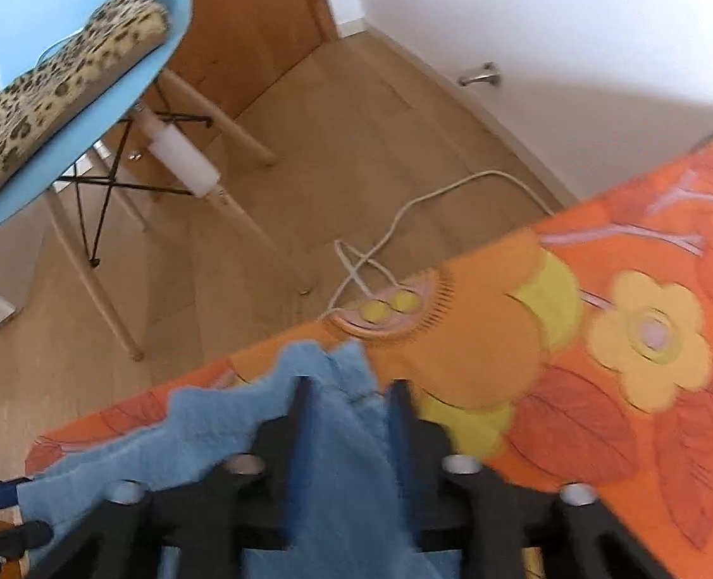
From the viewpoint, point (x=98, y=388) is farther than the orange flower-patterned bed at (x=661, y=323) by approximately fifty-three centimetres.
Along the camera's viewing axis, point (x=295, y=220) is seventy-one centimetres out.
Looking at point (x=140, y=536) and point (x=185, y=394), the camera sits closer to point (x=140, y=536).
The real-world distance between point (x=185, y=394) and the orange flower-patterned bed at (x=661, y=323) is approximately twenty-one centimetres.
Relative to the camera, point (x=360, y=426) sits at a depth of thirteen centimetres.
